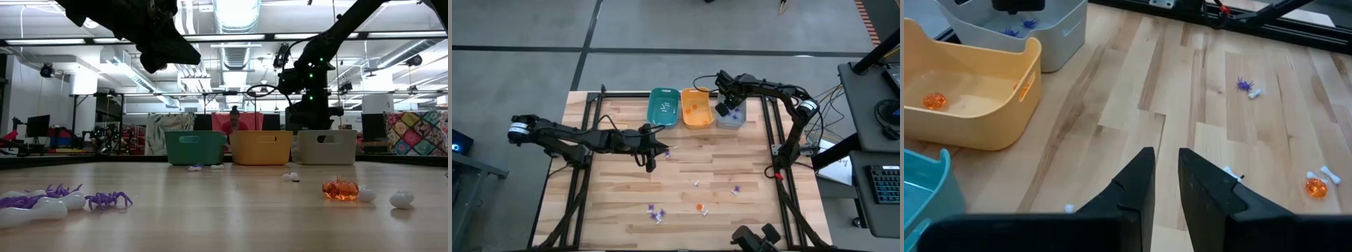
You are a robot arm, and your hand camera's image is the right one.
**Question:** how far r the fingers from the orange pumpkin @ (935, 101)
Give it in cm. A rough figure will do.
**Answer:** The distance separating the orange pumpkin @ (935, 101) from the fingertips is 36 cm.

**Question:** In this image, how far are the gripper's fingertips from the white bone @ (1311, 176)? Give it in cm. A rough figure will do.
**Answer:** Measured at the fingertips, my distance to the white bone @ (1311, 176) is 30 cm.

